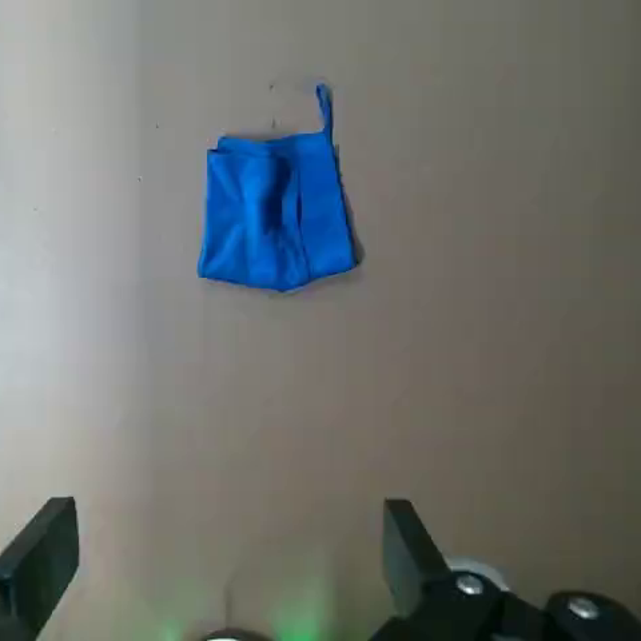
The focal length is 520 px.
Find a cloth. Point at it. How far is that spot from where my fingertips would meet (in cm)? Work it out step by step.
Where the fingertips would meet: pixel (233, 503), depth ≈ 15.6 cm
Cloth: pixel (277, 230), depth ≈ 53.1 cm
Forward = object depth − fingertip depth = 53.1 − 15.6 = 37.5 cm
Right of the fingertips ≈ 2.4 cm
Down from the fingertips ≈ -14.9 cm
Straight-line distance = √(forward² + right² + down²) = √(37.5² + 2.4² + (-14.9)²) = 40.4 cm
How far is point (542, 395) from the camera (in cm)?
59.3
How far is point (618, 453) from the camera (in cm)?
61.1
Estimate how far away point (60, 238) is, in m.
0.548
